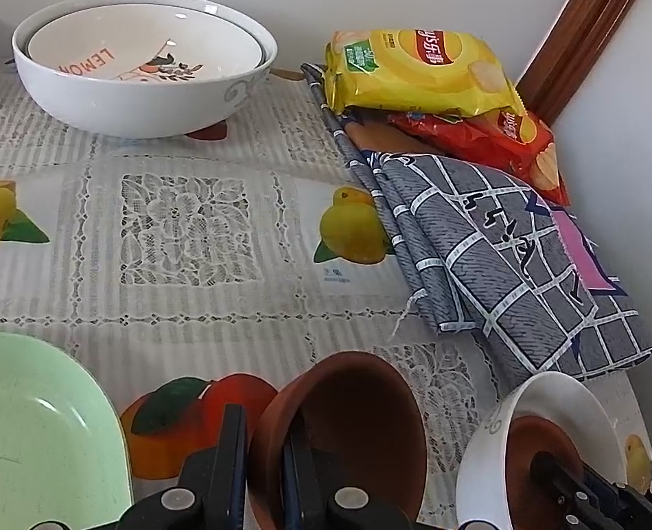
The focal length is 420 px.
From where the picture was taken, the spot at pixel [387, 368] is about 13.1 cm away.
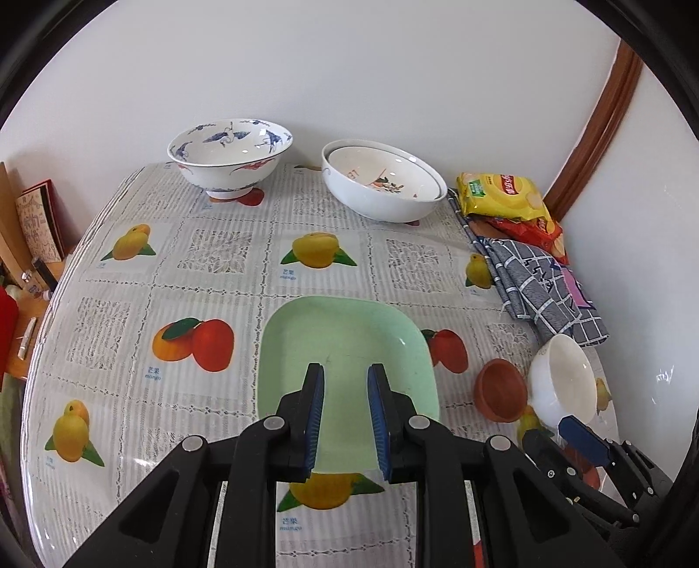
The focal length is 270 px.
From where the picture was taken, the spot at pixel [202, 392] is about 19.6 cm away.
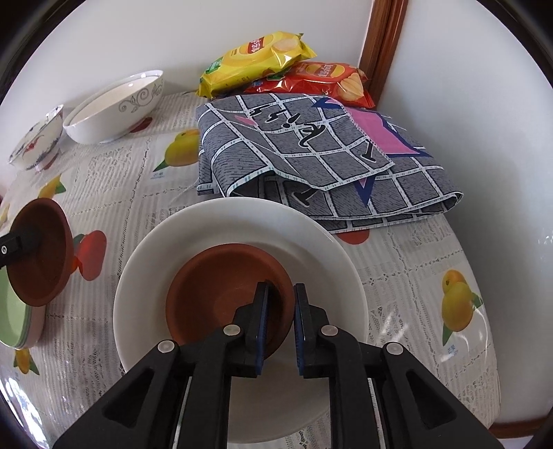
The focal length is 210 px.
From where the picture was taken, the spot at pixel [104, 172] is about 19.5 cm away.
